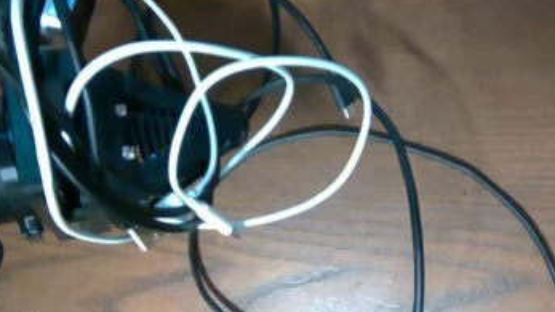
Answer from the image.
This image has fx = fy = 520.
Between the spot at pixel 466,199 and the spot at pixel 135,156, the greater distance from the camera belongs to the spot at pixel 466,199.
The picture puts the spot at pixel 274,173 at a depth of 35.5 cm.
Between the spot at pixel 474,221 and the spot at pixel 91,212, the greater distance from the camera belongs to the spot at pixel 474,221.
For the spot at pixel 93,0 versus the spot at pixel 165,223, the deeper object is the spot at pixel 93,0.
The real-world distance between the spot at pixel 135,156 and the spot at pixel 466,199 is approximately 19.8 cm.
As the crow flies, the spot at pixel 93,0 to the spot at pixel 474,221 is 25.1 cm.
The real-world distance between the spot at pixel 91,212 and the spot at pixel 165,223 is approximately 3.1 cm.
